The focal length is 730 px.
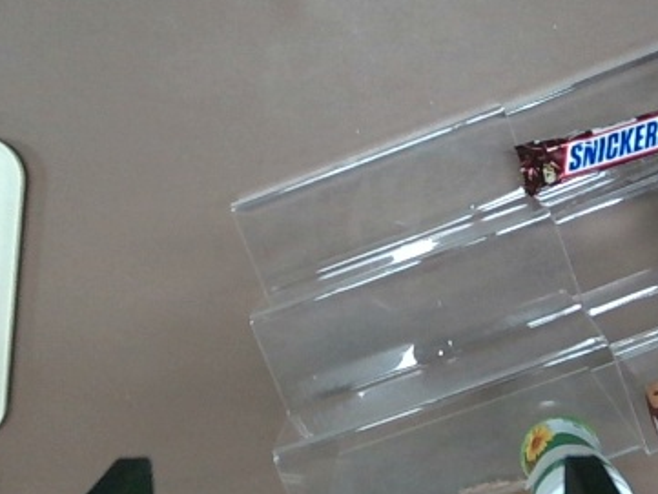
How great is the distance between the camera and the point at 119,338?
2.066 feet

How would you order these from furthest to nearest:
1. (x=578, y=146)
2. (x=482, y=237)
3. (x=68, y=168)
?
(x=68, y=168) > (x=482, y=237) > (x=578, y=146)

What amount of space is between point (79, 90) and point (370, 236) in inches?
10.20

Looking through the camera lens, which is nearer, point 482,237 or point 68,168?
point 482,237

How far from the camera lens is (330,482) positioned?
0.511m

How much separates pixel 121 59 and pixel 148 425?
303 mm

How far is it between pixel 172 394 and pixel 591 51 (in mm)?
444

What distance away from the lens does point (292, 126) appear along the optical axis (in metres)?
0.582

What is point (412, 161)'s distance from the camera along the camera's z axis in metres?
0.571

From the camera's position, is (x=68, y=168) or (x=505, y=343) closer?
(x=505, y=343)

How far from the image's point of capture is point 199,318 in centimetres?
61.9

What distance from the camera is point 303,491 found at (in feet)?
1.663

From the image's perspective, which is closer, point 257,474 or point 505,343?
point 505,343

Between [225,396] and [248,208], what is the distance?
162mm

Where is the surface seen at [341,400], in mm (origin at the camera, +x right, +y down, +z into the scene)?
(11, 124, 594)

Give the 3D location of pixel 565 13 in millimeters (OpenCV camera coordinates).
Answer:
(185, -183, 543)

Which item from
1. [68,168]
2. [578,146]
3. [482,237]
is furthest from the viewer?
[68,168]

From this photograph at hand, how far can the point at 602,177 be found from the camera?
53.6 cm

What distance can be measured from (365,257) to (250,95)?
0.159 m

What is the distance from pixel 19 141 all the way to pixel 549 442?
47.4 centimetres

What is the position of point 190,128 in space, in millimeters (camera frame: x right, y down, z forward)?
(-110, -95, 592)

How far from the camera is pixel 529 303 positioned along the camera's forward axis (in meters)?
0.518

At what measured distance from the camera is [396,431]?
1.775ft
